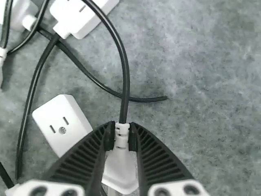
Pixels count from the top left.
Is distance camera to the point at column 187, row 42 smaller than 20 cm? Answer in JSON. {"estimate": true}
